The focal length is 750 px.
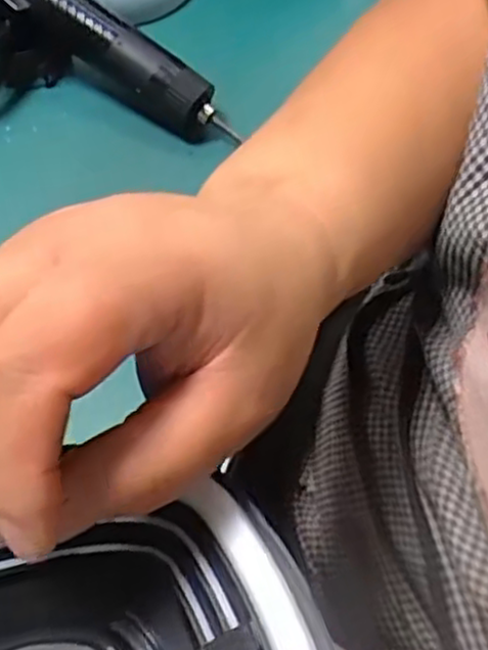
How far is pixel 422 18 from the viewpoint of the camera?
1.036ft

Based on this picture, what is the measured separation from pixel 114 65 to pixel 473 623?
1.093 feet

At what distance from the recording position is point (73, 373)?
0.493 ft

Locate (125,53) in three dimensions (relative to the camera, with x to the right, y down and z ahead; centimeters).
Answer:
(-7.0, -16.1, 42.2)

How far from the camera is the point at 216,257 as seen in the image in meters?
0.176

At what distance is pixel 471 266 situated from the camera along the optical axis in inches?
11.49

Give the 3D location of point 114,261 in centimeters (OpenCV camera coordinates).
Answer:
(-2.9, -1.4, 16.4)

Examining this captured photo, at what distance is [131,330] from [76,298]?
14mm

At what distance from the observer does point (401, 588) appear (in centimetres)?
36.4

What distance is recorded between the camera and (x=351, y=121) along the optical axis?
0.891ft

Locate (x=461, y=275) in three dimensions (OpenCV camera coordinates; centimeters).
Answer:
(8.5, -2.1, 30.5)

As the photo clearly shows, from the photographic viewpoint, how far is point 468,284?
30.1cm

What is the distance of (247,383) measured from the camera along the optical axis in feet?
0.612

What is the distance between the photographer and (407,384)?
37.1 cm

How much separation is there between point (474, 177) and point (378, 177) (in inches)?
1.78

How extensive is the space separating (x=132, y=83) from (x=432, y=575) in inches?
11.76

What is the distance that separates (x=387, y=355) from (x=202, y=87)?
0.184 meters
